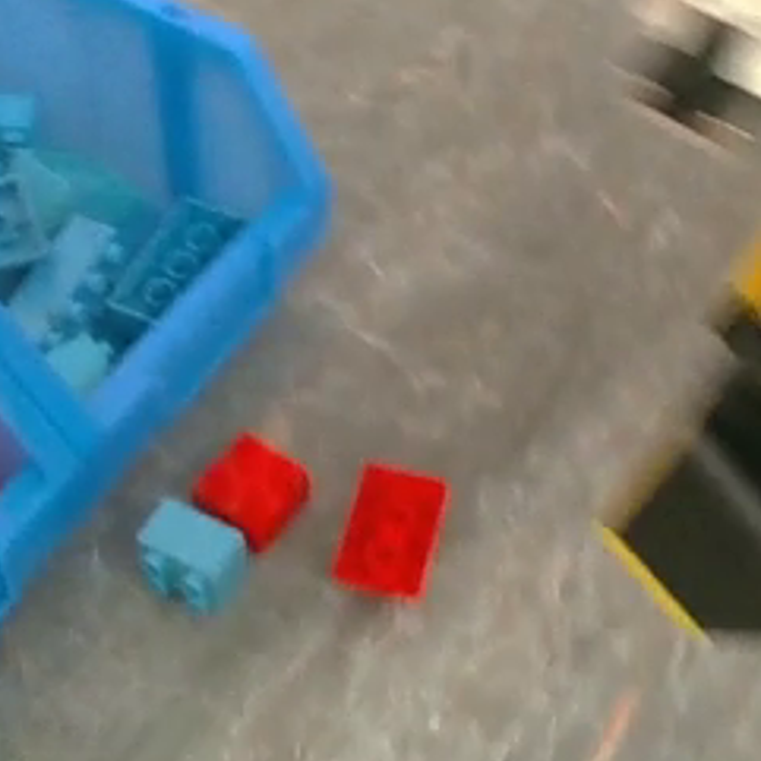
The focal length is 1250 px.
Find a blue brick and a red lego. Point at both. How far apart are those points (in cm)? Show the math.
Blue brick: at (191, 551), depth ≈ 42.4 cm
Red lego: at (254, 487), depth ≈ 45.4 cm
Difference in the image plane ≈ 2.5 cm
Depth difference = 45.4 - 42.4 = 3.0 cm
Straight-line distance = √(difference in the image plane² + depth difference²) = √(2.5² + 3.0²) = 3.9 cm
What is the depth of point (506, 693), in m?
0.44
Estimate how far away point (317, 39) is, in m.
0.62
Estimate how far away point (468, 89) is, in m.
0.61
